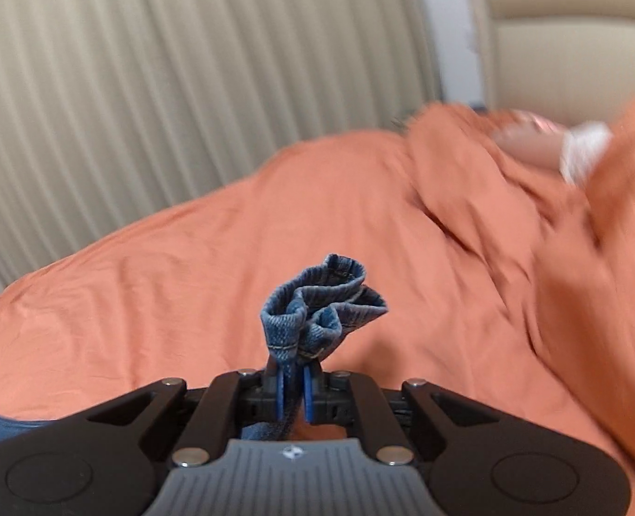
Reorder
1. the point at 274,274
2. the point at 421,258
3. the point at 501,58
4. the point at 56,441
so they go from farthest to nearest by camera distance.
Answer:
the point at 501,58
the point at 274,274
the point at 421,258
the point at 56,441

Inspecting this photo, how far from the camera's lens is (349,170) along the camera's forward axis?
647mm

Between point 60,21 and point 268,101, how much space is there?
1048mm

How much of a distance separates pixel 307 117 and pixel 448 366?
1375 mm

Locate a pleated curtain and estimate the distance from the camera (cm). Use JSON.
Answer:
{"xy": [135, 76], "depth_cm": 115.0}

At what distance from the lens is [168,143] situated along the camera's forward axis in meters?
1.313

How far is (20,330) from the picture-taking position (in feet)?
1.901

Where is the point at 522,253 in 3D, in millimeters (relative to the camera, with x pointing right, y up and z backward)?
(226, 7, -337)

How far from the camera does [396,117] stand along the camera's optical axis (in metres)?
1.553

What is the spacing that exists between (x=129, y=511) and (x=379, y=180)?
596 millimetres

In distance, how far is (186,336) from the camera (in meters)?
0.439

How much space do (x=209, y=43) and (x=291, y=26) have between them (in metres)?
0.354

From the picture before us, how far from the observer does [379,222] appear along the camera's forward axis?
1.638 feet

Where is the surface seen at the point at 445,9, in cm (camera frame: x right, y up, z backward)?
(59.1, 111.8, -119.8)

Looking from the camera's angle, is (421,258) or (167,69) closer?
(421,258)

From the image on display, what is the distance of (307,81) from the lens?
137.3cm

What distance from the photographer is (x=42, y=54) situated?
0.944 meters

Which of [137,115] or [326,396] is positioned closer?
[326,396]

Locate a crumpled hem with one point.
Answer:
(325, 304)
